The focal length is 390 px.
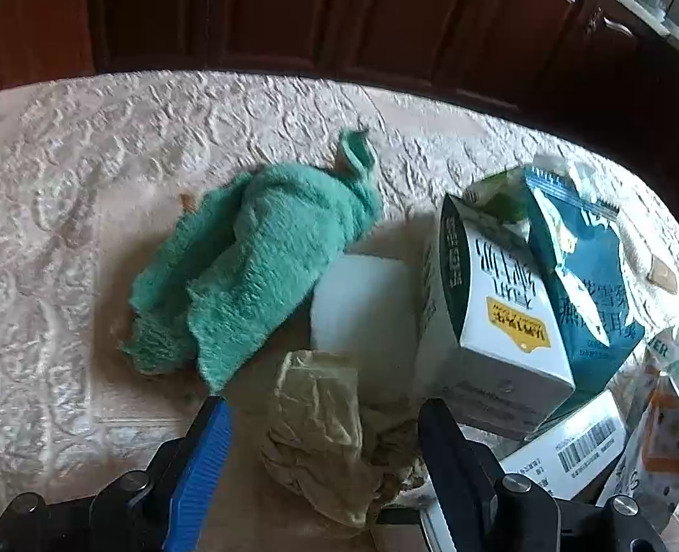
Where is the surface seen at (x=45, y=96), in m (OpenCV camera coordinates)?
(-0.240, -0.159, 0.236)

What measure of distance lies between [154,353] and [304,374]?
59 millimetres

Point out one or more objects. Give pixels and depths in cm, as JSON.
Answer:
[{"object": "stiff milk carton", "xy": [489, 330], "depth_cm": 11.7}, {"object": "crumpled brown paper wad", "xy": [330, 445], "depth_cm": 10.8}]

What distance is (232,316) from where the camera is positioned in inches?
5.40

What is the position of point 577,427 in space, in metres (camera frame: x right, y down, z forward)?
(0.089, 0.053, 0.119)

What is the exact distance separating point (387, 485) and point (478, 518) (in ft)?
0.16

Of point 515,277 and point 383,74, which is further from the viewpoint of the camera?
point 383,74

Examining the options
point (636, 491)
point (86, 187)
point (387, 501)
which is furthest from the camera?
point (86, 187)

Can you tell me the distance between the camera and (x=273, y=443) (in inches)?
4.70

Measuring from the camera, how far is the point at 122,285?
0.16 meters

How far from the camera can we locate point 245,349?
0.14 meters

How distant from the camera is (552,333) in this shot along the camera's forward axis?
0.415 feet

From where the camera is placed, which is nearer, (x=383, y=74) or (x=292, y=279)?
(x=292, y=279)

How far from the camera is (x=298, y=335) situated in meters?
0.16

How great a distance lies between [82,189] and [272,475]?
187 mm

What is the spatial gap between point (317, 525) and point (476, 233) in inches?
5.31

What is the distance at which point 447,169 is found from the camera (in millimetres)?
266

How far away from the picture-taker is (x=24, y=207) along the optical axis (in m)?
0.17
